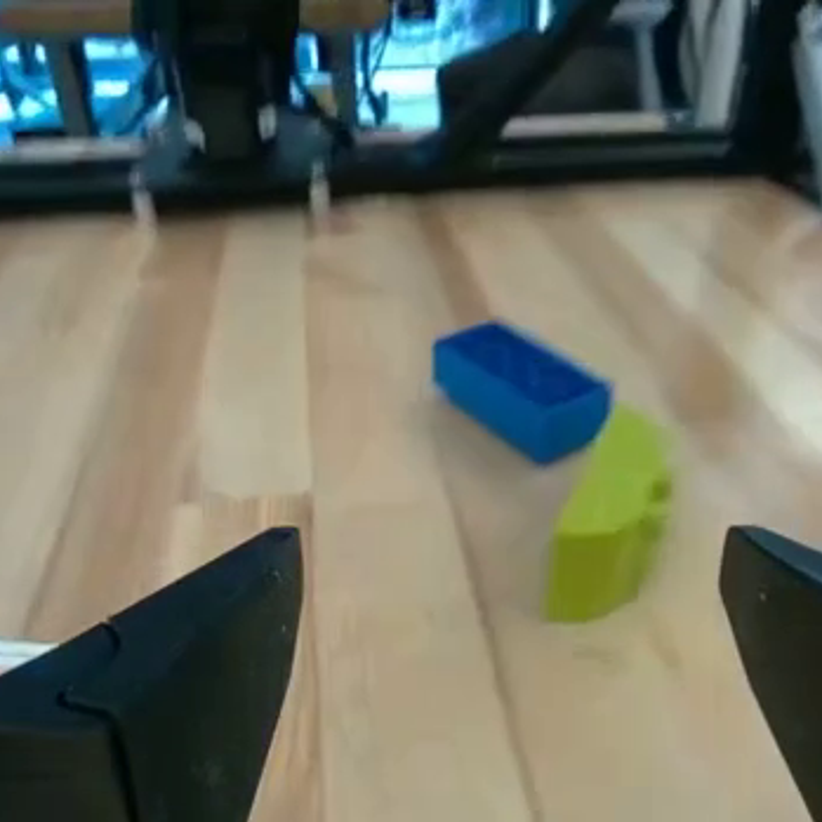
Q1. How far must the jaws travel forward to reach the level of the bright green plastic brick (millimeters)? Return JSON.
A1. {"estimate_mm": 81}

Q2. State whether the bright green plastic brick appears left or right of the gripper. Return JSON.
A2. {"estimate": "right"}

